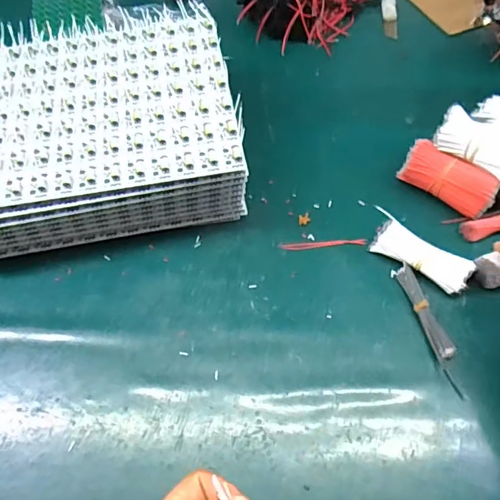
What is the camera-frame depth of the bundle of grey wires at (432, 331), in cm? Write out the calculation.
Edge pixels: (399, 268), (463, 397)
Physical size across the view ~ 12.7 cm
Size in the image = sqrt((463 - 399)**2 + (397 - 268)**2) = 144 px
Focal length ~ 480 px
Distance from the camera = focal length * physical size / size in the image = 480 * 12.7 / 144 = 42.3 cm
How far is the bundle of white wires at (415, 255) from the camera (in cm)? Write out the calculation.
Edge pixels: (374, 206), (475, 265)
Physical size across the view ~ 11.1 cm
Size in the image = sqrt((475 - 374)**2 + (265 - 206)**2) = 117 px
Distance from the camera = focal length * physical size / size in the image = 480 * 11.1 / 117 = 45.5 cm
